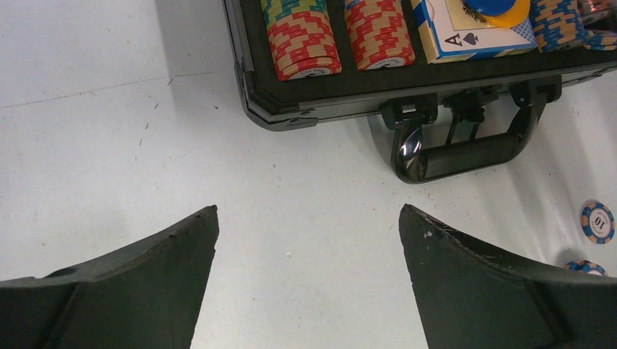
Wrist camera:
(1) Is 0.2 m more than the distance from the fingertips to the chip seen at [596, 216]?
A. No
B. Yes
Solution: A. No
